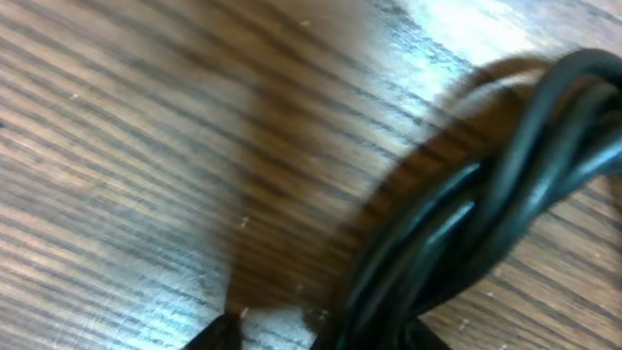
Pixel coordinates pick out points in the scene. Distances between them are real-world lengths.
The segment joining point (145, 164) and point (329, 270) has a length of 4.7 cm.
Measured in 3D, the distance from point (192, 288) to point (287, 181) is 3.4 cm.
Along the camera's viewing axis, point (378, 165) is 8.7 cm out.
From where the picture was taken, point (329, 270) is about 9.2 cm away.
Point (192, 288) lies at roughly 9.3 cm from the camera.
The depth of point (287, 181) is 8.8 cm.
